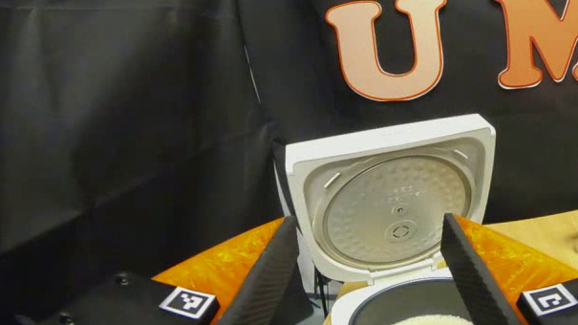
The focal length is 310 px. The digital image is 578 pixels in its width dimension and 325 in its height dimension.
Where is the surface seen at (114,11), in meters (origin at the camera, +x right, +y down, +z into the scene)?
(-0.401, -0.317, 0.502)

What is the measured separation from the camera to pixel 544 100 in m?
0.550

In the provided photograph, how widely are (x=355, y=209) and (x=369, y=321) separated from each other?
8.31 inches

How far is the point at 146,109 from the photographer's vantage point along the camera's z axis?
2.026ft

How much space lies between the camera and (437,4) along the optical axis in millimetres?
596

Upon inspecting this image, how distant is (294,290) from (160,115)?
1035 millimetres

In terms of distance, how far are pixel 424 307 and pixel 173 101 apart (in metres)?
0.694

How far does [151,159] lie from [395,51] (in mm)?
679

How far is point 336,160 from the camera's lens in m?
0.312

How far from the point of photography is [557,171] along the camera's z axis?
1.932ft

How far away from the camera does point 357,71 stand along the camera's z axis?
79.5cm

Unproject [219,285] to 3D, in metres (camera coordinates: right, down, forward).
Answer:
(-0.028, 0.051, 0.102)

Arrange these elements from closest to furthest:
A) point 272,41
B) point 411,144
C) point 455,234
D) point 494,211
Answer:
point 455,234, point 411,144, point 494,211, point 272,41

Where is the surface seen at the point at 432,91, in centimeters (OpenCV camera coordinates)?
(37.2, -20.4, 70.9)

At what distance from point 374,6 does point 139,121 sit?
2.217 feet

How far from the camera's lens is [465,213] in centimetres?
36.8

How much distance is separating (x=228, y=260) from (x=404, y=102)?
2.511 feet

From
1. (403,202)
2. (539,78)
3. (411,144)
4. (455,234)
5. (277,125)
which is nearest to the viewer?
(455,234)

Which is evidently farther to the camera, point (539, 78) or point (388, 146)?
point (539, 78)

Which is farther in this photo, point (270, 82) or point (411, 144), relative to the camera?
point (270, 82)

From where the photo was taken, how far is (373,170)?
33.0 cm

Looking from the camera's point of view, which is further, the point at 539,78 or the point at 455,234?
the point at 539,78

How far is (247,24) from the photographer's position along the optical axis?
0.892 meters
